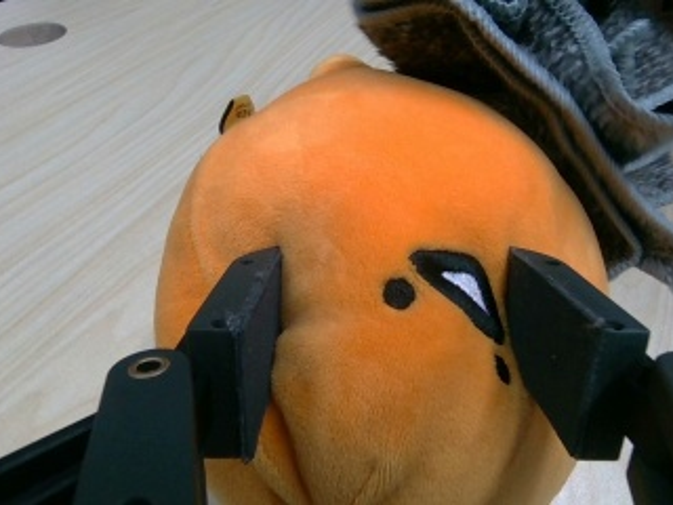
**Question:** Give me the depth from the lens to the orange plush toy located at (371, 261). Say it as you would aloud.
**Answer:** Nine centimetres.

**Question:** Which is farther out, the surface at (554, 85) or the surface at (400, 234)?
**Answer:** The surface at (554, 85).

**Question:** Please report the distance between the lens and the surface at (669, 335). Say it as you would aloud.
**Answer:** Eighteen centimetres.

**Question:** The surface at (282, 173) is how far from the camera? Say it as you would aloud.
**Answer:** Nine centimetres.

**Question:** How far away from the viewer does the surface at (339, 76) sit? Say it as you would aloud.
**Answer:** Eleven centimetres.

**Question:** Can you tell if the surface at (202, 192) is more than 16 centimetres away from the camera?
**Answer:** No.

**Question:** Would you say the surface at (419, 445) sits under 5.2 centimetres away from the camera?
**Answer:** No.

